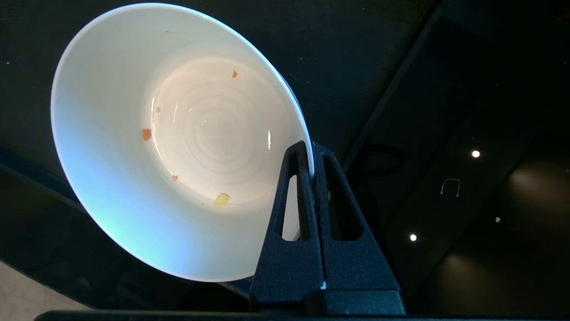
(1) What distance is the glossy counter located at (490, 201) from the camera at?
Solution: 0.195 meters
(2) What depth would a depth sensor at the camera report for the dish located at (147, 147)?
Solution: 0.175 meters
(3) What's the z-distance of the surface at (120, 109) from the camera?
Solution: 0.158 meters
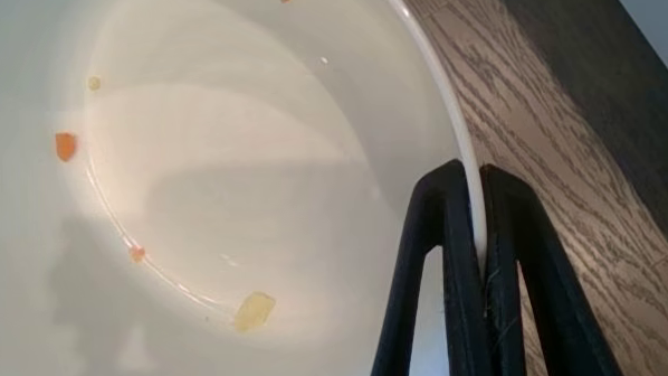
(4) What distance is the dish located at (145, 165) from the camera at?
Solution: 0.184 meters
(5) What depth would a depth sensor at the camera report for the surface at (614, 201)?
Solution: 0.652 meters
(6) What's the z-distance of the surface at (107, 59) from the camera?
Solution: 0.174 meters
